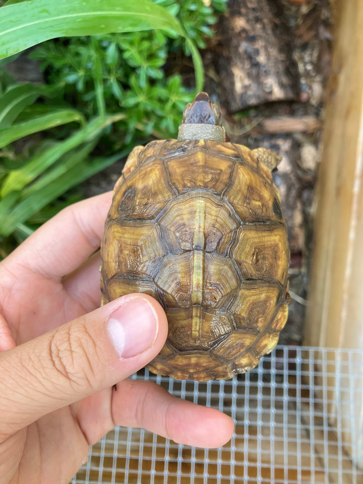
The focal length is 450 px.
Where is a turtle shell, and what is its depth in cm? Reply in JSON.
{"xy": [201, 253], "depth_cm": 18.1}
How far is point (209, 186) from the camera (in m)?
0.19
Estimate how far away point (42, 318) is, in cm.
24.0
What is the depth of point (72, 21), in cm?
19.5
